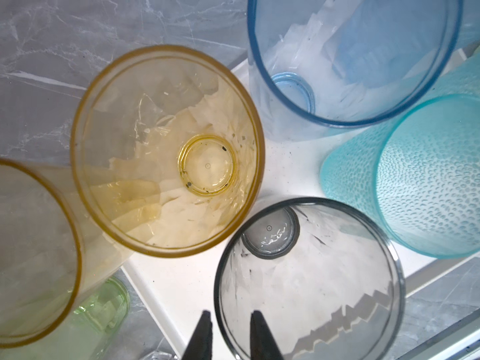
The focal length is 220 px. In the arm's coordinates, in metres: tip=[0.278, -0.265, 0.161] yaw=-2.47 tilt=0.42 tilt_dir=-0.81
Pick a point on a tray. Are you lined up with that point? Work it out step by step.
Tray: pixel (172, 284)
Spot straight below the gripper: (230, 314)
Offset right in the picture ≈ -0.069 m
Offset up in the picture ≈ -0.046 m, after correcting for the viewing angle (in raw pixels, the point is above the landing spot)
Picture right, in the arm's axes = (cos(yaw), sin(yaw)) = (cos(-2.47), sin(-2.47)) = (-0.783, -0.622)
Picture up, in the arm's axes = (-sin(yaw), cos(yaw)) = (0.622, -0.783)
Move = offset right × picture right + offset up × picture up = -0.069 × (-0.783, -0.622) + (-0.046) × (0.622, -0.783) = (0.025, 0.079) m
Goal = tip + move = (0.278, -0.265) + (0.025, 0.079) = (0.303, -0.186) m
Distance to move = √(0.025² + 0.079²) = 0.083 m
Lined up (within 0.02 m)? 0.083 ≥ 0.02, so no
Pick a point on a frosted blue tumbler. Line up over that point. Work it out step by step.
Frosted blue tumbler: pixel (434, 171)
Spot straight below the gripper: (230, 314)
Offset right in the picture ≈ 0.151 m
Offset up in the picture ≈ 0.063 m
Picture right, in the arm's axes = (cos(yaw), sin(yaw)) = (cos(-2.47), sin(-2.47)) = (-0.783, -0.622)
Picture up, in the arm's axes = (-sin(yaw), cos(yaw)) = (0.622, -0.783)
Move = offset right × picture right + offset up × picture up = 0.151 × (-0.783, -0.622) + 0.063 × (0.622, -0.783) = (-0.079, -0.143) m
Goal = tip + move = (0.278, -0.265) + (-0.079, -0.143) = (0.199, -0.408) m
Distance to move = √((-0.079)² + (-0.143)²) = 0.163 m
Lined up already (within 0.02 m)? 0.163 ≥ 0.02, so no
